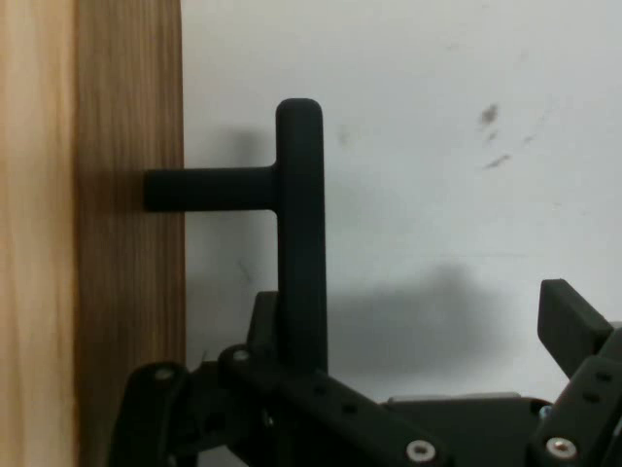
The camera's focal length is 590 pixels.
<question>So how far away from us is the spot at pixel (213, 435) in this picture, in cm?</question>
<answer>Close to 12.9 cm.</answer>
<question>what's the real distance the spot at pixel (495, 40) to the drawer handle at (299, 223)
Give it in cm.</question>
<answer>Straight line: 13.4 cm.</answer>
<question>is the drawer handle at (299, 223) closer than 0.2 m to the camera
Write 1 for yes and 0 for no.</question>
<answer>1</answer>
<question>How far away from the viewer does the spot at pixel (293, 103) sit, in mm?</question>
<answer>It's roughly 177 mm from the lens.</answer>
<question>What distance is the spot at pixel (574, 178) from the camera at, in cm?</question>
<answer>Depth: 24.3 cm.</answer>
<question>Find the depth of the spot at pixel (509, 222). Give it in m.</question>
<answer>The depth is 0.242 m.</answer>
